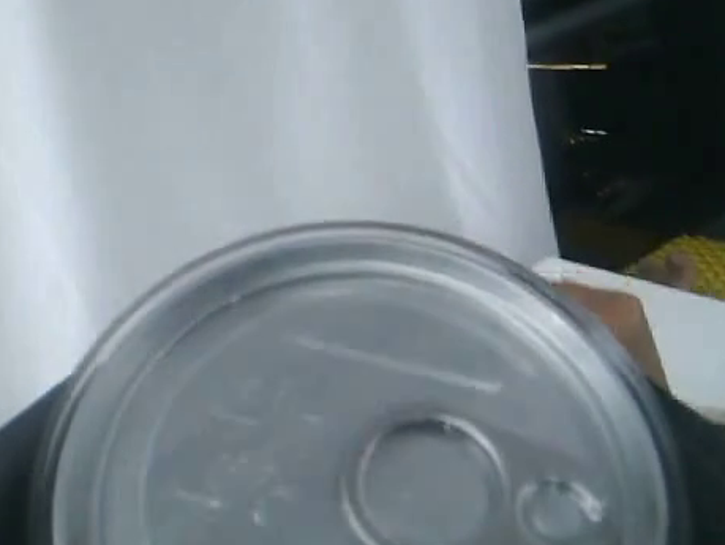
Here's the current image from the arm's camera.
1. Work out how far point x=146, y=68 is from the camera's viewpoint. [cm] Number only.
71
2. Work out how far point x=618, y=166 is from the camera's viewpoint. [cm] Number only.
275
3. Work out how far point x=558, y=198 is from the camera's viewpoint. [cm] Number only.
281
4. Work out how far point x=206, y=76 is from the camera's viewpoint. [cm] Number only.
75
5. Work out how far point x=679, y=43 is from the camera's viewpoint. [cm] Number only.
238
